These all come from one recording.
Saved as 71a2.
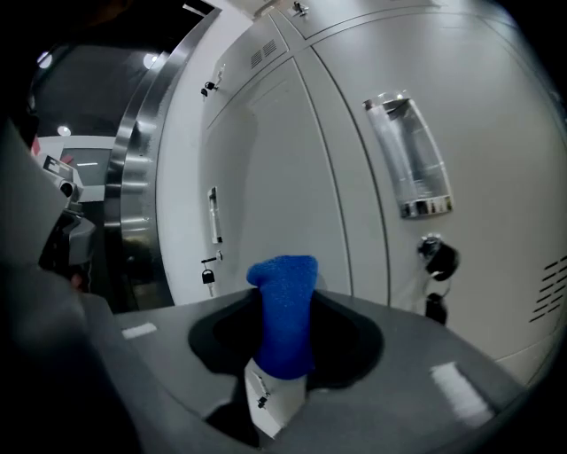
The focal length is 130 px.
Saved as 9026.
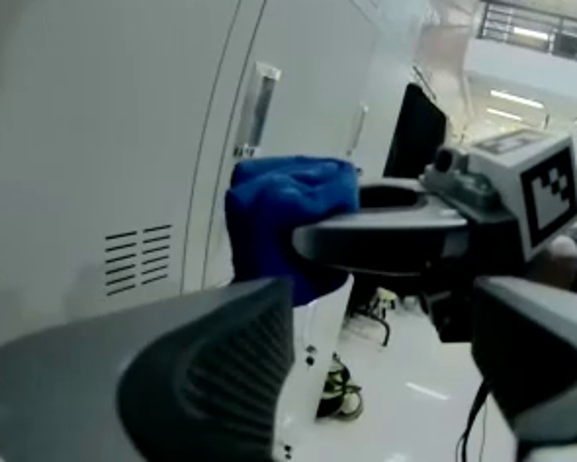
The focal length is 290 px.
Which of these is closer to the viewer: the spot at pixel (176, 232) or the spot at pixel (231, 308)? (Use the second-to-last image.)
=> spot at pixel (231, 308)
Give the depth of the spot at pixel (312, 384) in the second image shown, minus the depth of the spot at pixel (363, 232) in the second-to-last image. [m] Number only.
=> 0.785
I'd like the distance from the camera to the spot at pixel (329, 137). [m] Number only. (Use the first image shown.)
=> 0.100
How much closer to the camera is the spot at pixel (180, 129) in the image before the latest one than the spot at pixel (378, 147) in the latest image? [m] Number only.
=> 0.392
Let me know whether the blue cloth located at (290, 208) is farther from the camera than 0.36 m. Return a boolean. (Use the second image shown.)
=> False
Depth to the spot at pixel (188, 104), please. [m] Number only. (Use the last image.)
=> 0.246
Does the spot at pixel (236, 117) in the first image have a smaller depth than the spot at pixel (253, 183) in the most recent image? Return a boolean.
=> False
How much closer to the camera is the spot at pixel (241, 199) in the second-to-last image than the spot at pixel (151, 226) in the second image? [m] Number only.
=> 0.091
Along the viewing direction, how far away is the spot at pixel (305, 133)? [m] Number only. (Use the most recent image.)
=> 0.405
